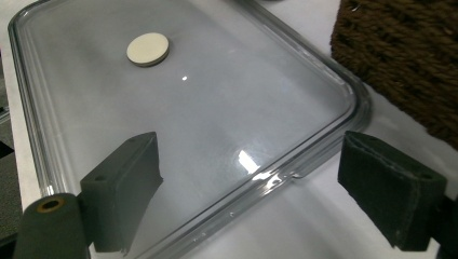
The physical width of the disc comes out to 3.7 centimeters.
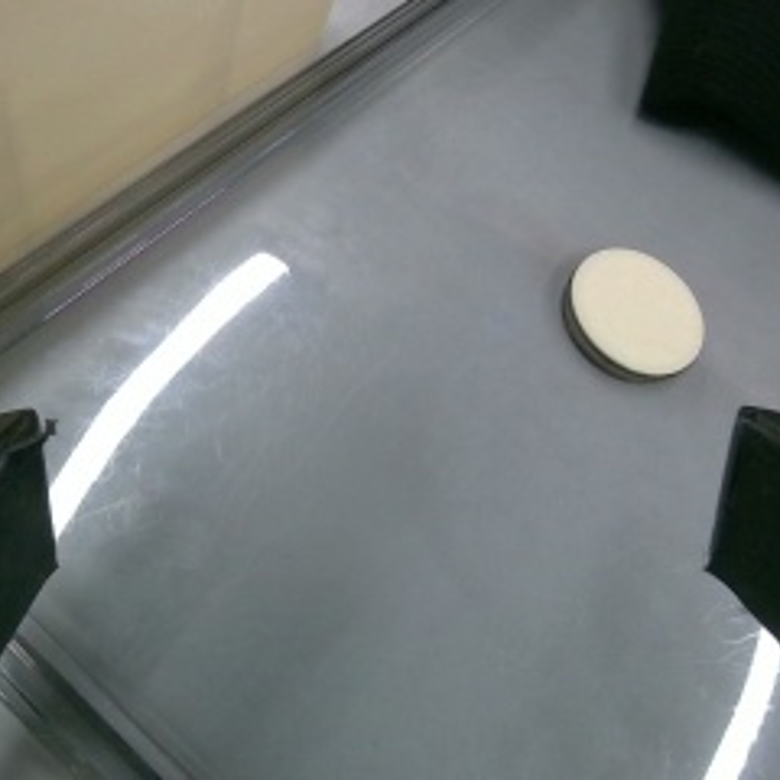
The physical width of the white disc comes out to 3.6 centimeters.
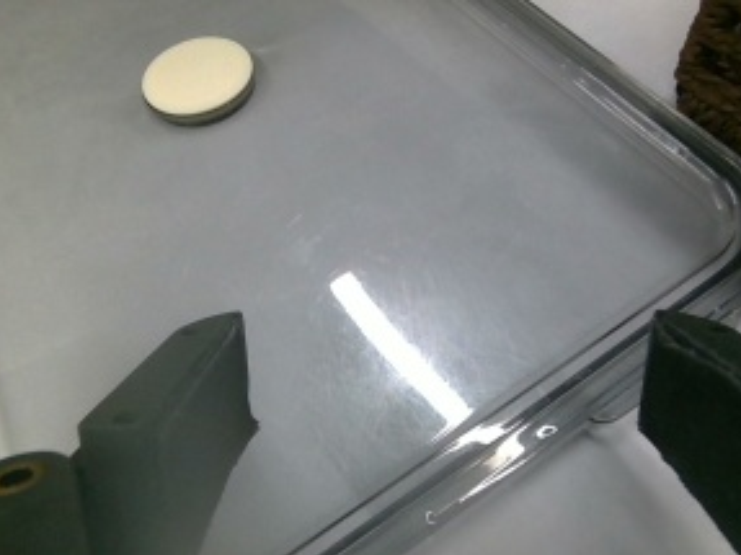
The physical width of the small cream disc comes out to 3.6 centimeters.
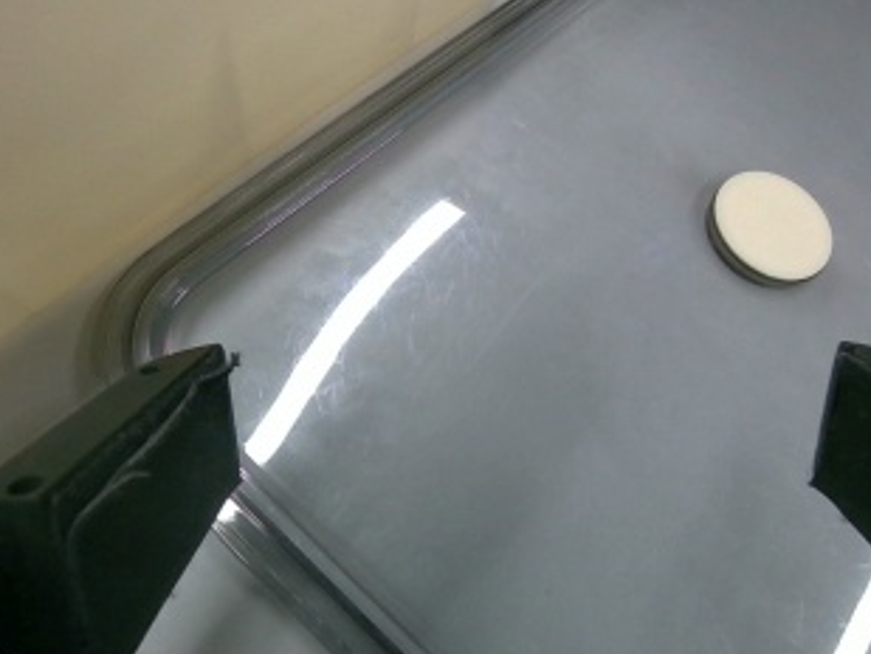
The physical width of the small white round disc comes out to 3.5 centimeters.
